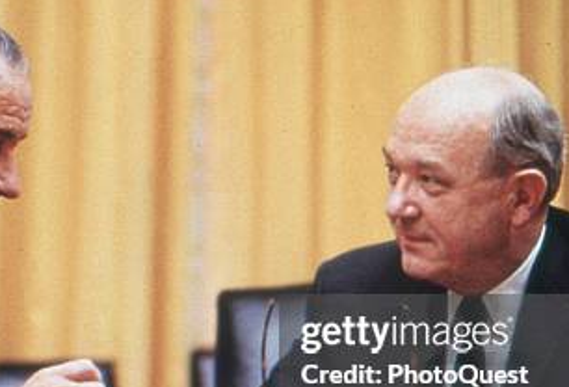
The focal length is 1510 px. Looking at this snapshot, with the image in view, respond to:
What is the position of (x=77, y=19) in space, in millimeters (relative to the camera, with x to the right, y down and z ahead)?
(-422, -355, 3070)

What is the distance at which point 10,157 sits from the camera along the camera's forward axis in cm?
204

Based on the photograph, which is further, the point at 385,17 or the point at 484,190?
the point at 385,17

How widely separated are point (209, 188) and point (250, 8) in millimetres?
394

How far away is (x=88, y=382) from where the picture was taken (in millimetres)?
1801

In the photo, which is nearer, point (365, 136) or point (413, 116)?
point (413, 116)

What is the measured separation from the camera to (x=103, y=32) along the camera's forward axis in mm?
3089

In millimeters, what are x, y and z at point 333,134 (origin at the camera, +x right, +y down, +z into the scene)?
(104, -124, 3233)

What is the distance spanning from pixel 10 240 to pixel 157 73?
18.7 inches

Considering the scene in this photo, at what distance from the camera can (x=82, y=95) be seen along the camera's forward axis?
3.09 m

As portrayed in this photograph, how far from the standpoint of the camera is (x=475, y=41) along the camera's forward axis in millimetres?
3250

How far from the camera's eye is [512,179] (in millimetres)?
2073

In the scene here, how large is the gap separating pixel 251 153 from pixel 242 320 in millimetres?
700

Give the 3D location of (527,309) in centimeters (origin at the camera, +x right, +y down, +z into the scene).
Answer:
(31, 15, 194)

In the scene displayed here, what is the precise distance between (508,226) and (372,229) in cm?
112

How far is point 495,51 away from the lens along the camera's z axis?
10.6 ft

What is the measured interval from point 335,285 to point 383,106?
1163 mm

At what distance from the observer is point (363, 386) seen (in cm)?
198

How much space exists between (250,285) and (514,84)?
1.18 meters

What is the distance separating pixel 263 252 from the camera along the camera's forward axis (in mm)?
3220

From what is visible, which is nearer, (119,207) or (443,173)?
(443,173)
